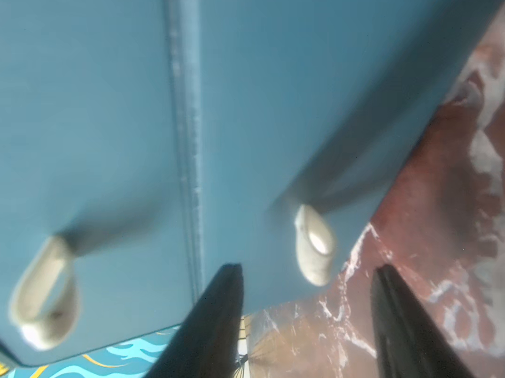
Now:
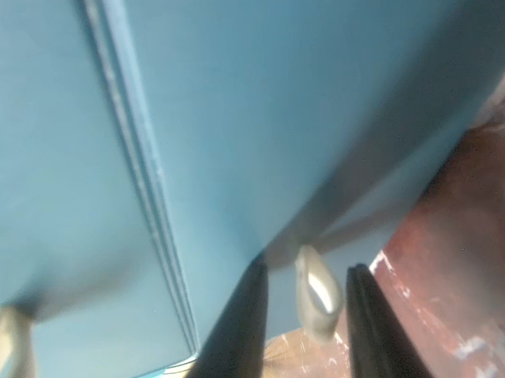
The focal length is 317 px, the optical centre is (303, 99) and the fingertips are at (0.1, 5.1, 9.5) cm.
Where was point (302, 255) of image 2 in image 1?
[302, 213]
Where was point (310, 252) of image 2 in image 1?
[309, 211]
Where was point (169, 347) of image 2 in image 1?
[179, 304]
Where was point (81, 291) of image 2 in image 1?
[117, 226]
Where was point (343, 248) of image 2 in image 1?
[338, 211]
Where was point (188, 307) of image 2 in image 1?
[199, 258]
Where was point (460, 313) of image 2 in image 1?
[432, 263]
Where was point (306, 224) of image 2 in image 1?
[306, 185]
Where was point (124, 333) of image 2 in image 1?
[143, 279]
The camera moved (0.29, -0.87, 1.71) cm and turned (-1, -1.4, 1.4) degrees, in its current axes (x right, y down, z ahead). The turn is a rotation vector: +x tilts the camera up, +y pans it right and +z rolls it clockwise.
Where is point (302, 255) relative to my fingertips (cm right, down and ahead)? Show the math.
In image 1: (302, 213)
Lens distortion: small
Without the rotation = (302, 213) rotated by (1, 1.4, -1.4) degrees = (312, 207)
Disparity in y = 207 - 255 = -48 px
Pixels from centre = 207 - 99 = 108 px
Depth = (focal length × move down - pixels from centre × move ahead) / disparity = (317 × (-0.87) - 108 × 1.71) / (-48) = (-275.79 - 184.68) / (-48) = -460.47 / (-48) = 9.6 cm
Right of the camera ≈ 0.0 cm
Down from the camera ≈ 4.4 cm
From the fingertips = (right, down, depth) - fingertips = (0.0, 4.4, 9.6) - (0.1, 5.1, 9.5) = (-0.1, -0.7, 0.1) cm
Is that point where the fingertips would close? yes
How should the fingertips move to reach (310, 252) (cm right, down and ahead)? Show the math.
In image 1: (309, 211)
Lens distortion: small
Without the rotation = (309, 211) rotated by (1, 1.4, -1.4) degrees = (319, 205)
Disparity in y = 205 - 252 = -47 px
Pixels from centre = 205 - 99 = 106 px
Depth = (focal length × move down - pixels from centre × move ahead) / disparity = (317 × (-0.87) - 106 × 1.71) / (-47) = (-275.79 - 181.26) / (-47) = -457.05 / (-47) = 9.7 cm
Right of the camera ≈ 0.2 cm
Down from the camera ≈ 4.4 cm
From the fingertips = (right, down, depth) - fingertips = (0.2, 4.4, 9.7) - (0.1, 5.1, 9.5) = (0.1, -0.7, 0.2) cm
Is that point where the fingertips would close? yes
